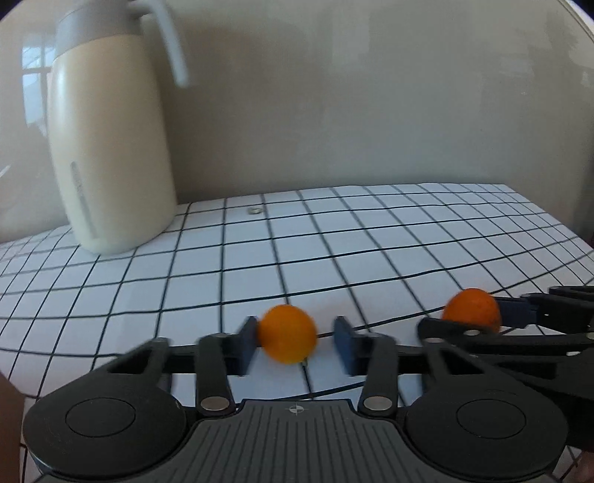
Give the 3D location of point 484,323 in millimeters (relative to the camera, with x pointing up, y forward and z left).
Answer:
(-37, 128, -106)

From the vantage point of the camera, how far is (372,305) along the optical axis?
19.1 cm

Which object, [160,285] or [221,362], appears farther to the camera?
[160,285]

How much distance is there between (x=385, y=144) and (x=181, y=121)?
0.279 m

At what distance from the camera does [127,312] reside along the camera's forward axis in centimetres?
18.1

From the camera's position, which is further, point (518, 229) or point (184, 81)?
point (518, 229)

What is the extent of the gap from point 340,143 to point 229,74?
174mm

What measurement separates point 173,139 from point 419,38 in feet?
1.213

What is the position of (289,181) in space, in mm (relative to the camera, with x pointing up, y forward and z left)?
(103, 369, 10)

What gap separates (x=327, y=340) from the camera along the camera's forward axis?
167mm

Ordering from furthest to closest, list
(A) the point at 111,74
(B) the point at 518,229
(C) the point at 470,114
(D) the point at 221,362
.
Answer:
(C) the point at 470,114 → (B) the point at 518,229 → (A) the point at 111,74 → (D) the point at 221,362

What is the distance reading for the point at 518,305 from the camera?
129mm

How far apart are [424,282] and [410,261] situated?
0.099 ft

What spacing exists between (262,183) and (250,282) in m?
0.192

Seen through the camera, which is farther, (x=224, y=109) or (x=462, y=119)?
(x=462, y=119)

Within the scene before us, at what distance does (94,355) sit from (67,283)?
11.2cm

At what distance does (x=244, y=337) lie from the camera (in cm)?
11.0

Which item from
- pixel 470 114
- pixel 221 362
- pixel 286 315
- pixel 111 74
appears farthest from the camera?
pixel 470 114

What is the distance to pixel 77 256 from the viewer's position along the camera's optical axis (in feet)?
0.783

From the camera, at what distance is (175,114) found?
28.6cm

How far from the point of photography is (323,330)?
174mm

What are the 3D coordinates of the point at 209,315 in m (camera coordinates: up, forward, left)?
(-0.041, 0.184, 0.061)

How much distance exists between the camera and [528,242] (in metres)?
0.259
